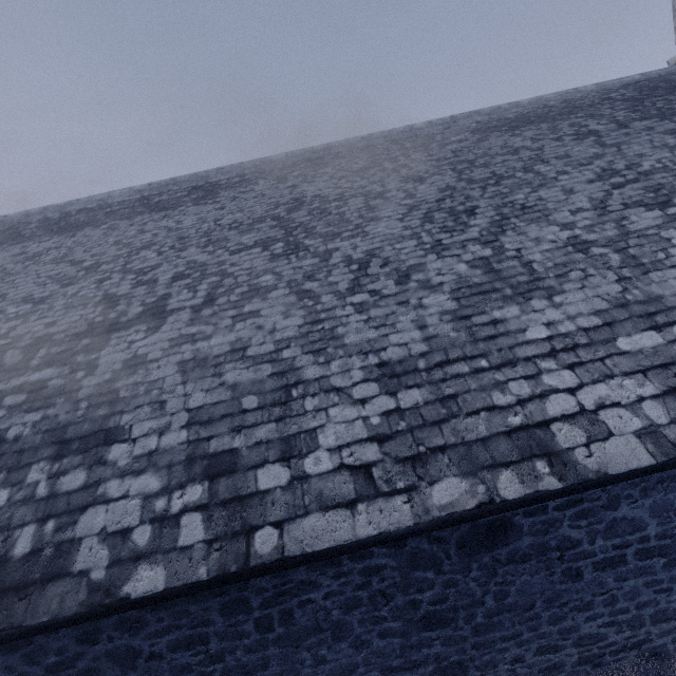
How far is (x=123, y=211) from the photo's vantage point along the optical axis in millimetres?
8594

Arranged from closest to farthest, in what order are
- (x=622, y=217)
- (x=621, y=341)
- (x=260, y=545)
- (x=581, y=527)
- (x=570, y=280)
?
(x=260, y=545)
(x=581, y=527)
(x=621, y=341)
(x=570, y=280)
(x=622, y=217)

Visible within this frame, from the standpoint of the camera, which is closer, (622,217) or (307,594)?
(307,594)

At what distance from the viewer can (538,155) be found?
23.9ft

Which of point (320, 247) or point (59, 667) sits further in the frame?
point (320, 247)

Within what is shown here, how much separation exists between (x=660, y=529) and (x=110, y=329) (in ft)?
25.7

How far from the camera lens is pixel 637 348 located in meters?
4.14

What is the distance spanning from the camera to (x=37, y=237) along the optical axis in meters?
8.38

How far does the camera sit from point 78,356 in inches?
208

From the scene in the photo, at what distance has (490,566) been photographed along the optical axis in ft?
11.7

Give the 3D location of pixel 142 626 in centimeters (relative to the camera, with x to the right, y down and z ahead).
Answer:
(-197, 291, 340)

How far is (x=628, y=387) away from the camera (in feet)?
12.6

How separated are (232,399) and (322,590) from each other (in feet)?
7.70

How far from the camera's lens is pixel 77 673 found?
3416mm

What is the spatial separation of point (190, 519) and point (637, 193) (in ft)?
28.1

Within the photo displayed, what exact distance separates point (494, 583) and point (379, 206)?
629 cm

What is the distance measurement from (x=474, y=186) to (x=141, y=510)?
7658 millimetres

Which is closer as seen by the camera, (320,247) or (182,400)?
(182,400)

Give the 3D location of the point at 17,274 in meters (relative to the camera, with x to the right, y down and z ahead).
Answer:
(-6.92, -1.38, 7.30)

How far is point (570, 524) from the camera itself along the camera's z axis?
11.7 ft

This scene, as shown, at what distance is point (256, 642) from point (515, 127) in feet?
36.4

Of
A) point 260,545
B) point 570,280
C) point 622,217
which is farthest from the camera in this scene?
point 622,217

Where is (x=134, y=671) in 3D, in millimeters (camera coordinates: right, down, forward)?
(-2077, 3405, 3453)
